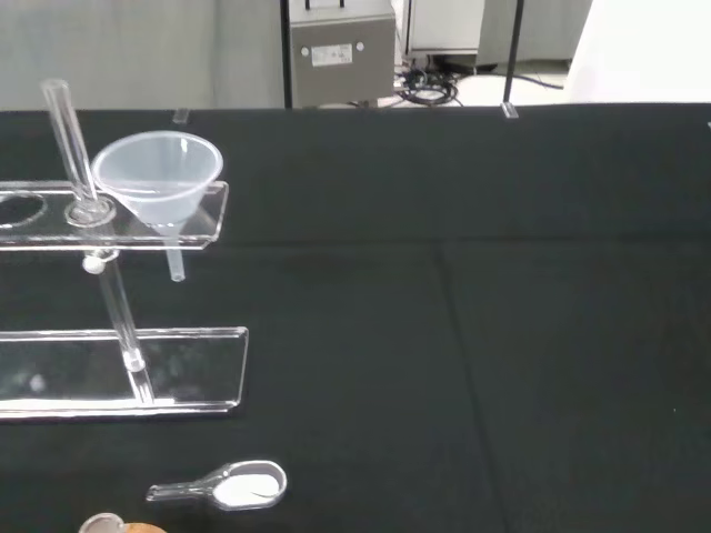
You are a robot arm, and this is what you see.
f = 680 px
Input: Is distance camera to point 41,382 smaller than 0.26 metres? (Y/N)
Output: N.
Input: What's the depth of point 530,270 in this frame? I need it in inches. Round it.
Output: 30 inches.
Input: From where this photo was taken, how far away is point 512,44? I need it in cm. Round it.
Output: 209 centimetres.
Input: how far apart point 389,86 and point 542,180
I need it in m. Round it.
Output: 1.20 metres.
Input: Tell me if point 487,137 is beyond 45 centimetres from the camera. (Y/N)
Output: Y.
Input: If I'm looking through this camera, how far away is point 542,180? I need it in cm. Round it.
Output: 89 centimetres.
